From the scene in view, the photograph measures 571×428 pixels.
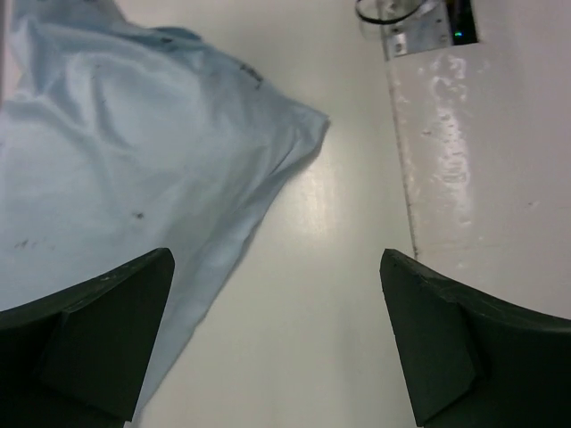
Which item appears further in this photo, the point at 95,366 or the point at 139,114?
the point at 139,114

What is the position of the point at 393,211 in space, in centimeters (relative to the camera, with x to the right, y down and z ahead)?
(14.4, -1.0, 47.7)

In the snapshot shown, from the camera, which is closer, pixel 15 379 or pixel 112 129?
pixel 15 379

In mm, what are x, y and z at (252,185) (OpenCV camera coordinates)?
(-49, -46, 474)

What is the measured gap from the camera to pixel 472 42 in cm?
48.4

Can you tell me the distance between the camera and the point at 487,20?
19.07 inches

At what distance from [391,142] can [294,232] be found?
0.612ft

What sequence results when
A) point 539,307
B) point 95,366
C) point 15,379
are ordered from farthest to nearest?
point 539,307, point 95,366, point 15,379

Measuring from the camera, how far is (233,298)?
50.7 cm

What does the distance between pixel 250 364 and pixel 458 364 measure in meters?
0.45

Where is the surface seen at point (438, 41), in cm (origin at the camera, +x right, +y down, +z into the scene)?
(21.4, -25.3, 49.1)

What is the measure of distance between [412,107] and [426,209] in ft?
0.48

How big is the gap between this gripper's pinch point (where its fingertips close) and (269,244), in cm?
35.8

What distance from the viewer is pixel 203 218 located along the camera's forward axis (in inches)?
18.17

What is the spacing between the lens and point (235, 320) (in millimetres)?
502

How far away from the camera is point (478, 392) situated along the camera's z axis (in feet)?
0.24

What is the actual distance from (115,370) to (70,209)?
0.42m

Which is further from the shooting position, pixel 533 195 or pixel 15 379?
pixel 533 195

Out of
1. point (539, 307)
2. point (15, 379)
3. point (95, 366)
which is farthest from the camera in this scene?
point (539, 307)

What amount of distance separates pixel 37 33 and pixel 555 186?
695mm

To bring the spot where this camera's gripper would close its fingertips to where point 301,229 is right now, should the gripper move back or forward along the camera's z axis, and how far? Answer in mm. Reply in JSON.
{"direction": "forward", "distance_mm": 351}

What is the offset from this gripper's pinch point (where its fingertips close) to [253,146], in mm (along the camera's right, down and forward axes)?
(-38, -109, 299)

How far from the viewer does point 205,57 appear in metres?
0.45

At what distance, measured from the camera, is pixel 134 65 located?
44.8cm

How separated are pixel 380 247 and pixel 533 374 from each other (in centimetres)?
42.7

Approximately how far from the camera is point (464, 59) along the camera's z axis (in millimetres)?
483

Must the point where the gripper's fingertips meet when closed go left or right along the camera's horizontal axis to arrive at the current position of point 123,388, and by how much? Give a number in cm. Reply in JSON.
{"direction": "left", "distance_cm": 4.6}
